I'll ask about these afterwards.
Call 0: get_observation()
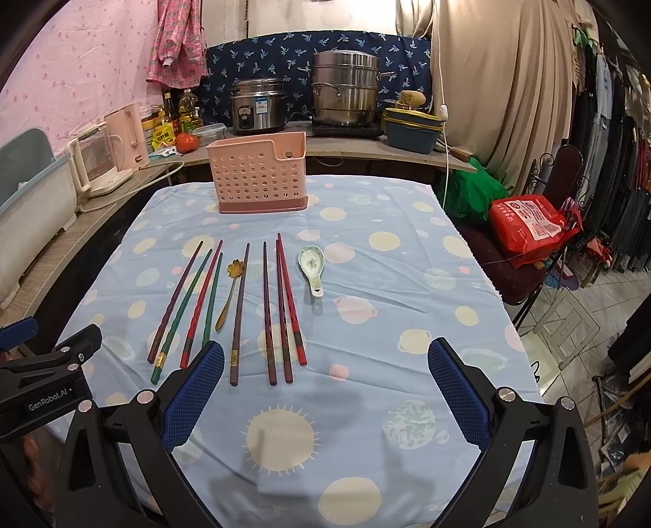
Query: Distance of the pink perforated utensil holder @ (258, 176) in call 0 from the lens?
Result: The z-distance from the camera to the pink perforated utensil holder @ (258, 176) in call 0 is 17.0 inches.
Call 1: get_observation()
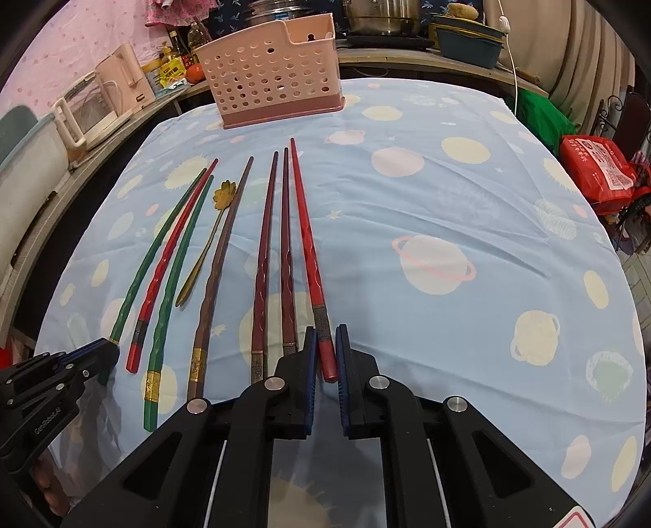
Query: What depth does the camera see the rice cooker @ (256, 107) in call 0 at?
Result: Measured from the camera, the rice cooker @ (256, 107) in call 0 is 33.6 inches away.
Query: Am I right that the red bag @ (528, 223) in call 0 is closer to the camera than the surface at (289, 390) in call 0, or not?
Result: no
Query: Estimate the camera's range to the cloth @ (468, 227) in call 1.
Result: Looking through the camera, the cloth @ (468, 227) in call 1 is about 6.0 inches away.
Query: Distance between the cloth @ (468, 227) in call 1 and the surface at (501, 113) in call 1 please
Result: The estimated distance from the surface at (501, 113) in call 1 to the cloth @ (468, 227) in call 1 is 12.6 inches.
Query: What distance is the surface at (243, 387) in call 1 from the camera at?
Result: The range from the camera to the surface at (243, 387) in call 1 is 4.6 inches.
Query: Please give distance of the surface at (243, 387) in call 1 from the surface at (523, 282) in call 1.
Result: Measured in 3D, the distance from the surface at (243, 387) in call 1 to the surface at (523, 282) in call 1 is 7.0 inches.
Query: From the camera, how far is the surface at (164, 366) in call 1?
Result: The camera is separated from the surface at (164, 366) in call 1 by 5.0 inches.
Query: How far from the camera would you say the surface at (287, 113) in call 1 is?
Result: Seen from the camera, the surface at (287, 113) in call 1 lies at a depth of 11.6 inches.
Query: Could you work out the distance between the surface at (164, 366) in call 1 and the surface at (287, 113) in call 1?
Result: A straight line from the surface at (164, 366) in call 1 to the surface at (287, 113) in call 1 would be 13.0 inches long.
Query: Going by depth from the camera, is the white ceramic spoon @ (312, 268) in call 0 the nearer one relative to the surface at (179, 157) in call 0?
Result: yes
